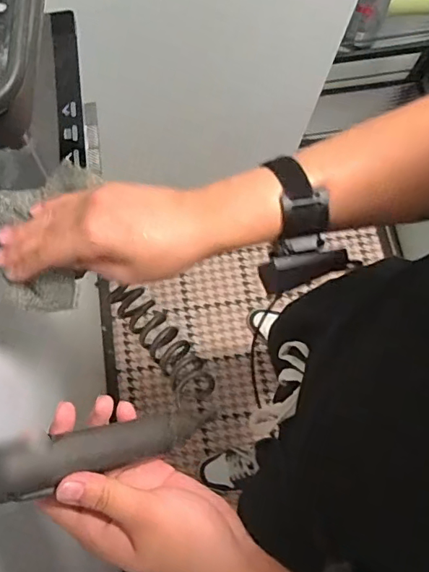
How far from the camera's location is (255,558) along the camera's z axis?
339 mm

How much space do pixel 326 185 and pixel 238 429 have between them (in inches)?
11.52

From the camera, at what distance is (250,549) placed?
0.343 m

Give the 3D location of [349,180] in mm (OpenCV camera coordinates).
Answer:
(100, -81, 387)

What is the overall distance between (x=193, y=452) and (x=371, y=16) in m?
0.852

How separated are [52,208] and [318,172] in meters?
0.218

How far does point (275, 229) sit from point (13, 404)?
0.358 m

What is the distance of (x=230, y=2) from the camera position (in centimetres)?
92.6

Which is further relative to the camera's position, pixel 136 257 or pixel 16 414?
pixel 16 414

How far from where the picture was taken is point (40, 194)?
42.2 centimetres

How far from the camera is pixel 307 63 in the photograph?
3.446 feet

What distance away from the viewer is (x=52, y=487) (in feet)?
1.011

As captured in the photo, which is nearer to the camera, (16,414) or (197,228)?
(197,228)

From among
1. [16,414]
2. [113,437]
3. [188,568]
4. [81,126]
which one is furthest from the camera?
[16,414]

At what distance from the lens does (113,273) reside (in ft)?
1.260

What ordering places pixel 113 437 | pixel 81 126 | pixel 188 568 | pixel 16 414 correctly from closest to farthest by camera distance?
pixel 188 568, pixel 113 437, pixel 81 126, pixel 16 414

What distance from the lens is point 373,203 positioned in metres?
0.397

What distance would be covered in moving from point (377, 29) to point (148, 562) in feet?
3.316

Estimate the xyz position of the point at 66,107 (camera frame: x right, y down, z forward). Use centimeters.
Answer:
(-14.3, -16.9, 46.0)

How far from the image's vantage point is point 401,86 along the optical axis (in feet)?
4.283

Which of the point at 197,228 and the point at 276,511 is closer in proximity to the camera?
the point at 197,228

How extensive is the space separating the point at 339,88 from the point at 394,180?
1027 millimetres

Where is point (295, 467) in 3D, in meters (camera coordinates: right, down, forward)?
(0.086, 0.201, 0.563)
